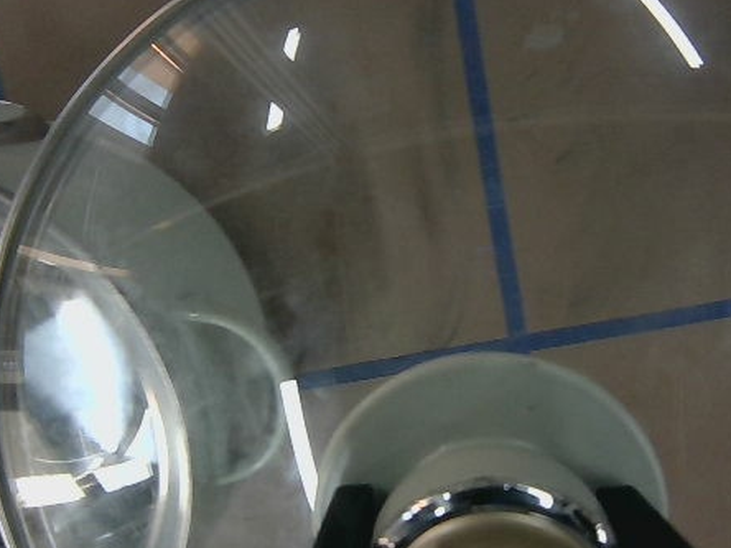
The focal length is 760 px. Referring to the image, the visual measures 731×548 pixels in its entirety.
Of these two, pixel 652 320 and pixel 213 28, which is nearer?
pixel 213 28

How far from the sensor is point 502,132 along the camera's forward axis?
0.36 metres

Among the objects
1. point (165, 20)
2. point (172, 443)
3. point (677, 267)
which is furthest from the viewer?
point (677, 267)

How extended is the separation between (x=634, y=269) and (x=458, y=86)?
0.421 ft

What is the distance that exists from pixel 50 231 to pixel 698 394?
325mm

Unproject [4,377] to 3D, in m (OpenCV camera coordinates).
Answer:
(-0.089, 0.025, 0.198)

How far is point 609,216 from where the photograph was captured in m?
0.36

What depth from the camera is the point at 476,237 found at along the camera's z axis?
1.245ft

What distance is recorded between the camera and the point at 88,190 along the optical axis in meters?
0.20

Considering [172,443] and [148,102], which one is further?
[172,443]

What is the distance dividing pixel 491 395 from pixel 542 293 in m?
0.25

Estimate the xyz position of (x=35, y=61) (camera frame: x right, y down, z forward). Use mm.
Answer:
(-167, -108, 398)

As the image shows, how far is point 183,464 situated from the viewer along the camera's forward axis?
0.848 feet

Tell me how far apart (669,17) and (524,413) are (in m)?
0.11

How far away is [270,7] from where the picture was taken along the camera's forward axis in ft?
0.62

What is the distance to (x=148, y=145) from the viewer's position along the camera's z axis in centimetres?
20.5

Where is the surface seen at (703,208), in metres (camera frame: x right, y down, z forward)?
(0.163, -0.031, 0.352)

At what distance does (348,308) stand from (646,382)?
0.529ft

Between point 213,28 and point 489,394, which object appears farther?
point 213,28

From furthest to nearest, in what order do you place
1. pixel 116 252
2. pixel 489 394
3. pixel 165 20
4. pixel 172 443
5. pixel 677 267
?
pixel 677 267 → pixel 172 443 → pixel 116 252 → pixel 165 20 → pixel 489 394

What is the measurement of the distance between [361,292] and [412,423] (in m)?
0.23

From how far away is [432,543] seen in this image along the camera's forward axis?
12.3 cm

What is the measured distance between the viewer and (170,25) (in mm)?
184
